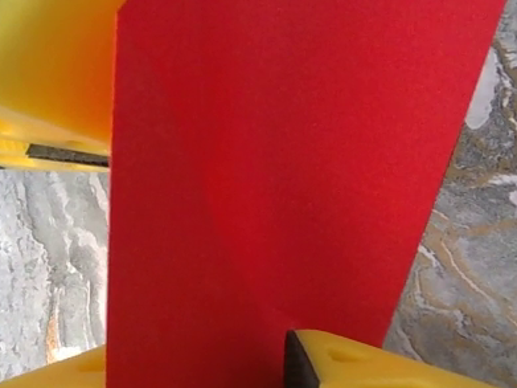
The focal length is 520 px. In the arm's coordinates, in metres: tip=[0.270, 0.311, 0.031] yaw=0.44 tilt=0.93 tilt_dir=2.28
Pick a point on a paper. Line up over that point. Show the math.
Paper: pixel (292, 109)
Spot straight below the gripper: (220, 357)
Offset right in the picture ~ 0.015 m
Offset up in the picture ~ 0.055 m
Picture right, in the arm's axes = (cos(yaw), sin(yaw)) = (cos(0.44), sin(0.44)) = (0.905, 0.426)
Picture up, in the arm's axes = (-sin(yaw), cos(yaw)) = (-0.426, 0.905)
Move = offset right * picture right + offset up * picture up = 0.015 * (0.905, 0.426) + 0.055 * (-0.426, 0.905) = (-0.010, 0.056) m
Goal = tip + move = (0.270, 0.311) + (-0.010, 0.056) = (0.260, 0.367) m
Length of the move = sqrt((-0.010)**2 + 0.056**2) = 0.057 m
Already lined up (within 0.02 m)? 0.057 >= 0.02, so no
